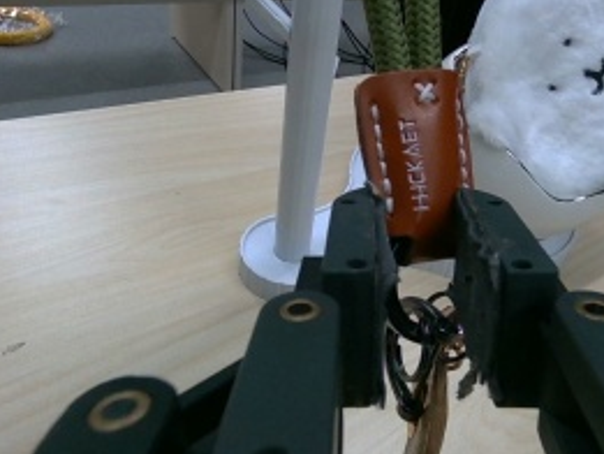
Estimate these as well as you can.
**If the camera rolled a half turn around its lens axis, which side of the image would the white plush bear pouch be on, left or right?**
Left.

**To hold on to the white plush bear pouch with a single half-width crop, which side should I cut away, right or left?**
Left.

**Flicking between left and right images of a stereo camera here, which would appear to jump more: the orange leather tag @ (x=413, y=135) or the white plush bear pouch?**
The orange leather tag.

